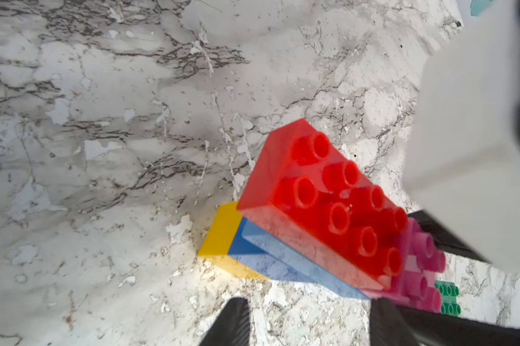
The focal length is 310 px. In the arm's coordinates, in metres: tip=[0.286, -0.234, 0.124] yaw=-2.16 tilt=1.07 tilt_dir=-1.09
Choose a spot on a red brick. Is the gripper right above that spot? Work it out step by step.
Red brick: pixel (320, 205)
Going straight down, the gripper lands at: (172, 296)
Gap right in the picture ≈ -0.001 m
Gap up in the picture ≈ 0.028 m
Picture right, in the arm's axes = (cos(yaw), sin(yaw)) = (cos(-2.16), sin(-2.16)) = (-0.556, -0.831)
Picture up, in the arm's axes = (-sin(yaw), cos(yaw)) = (0.831, -0.556)
Move = gap right × picture right + gap up × picture up = -0.001 × (-0.556, -0.831) + 0.028 × (0.831, -0.556) = (0.024, -0.015) m
New position = tip + move = (0.286, -0.234) + (0.024, -0.015) = (0.310, -0.249) m
Distance to move = √(0.024² + (-0.015)²) = 0.028 m
Lined up (within 0.02 m)? 0.028 ≥ 0.02, so no
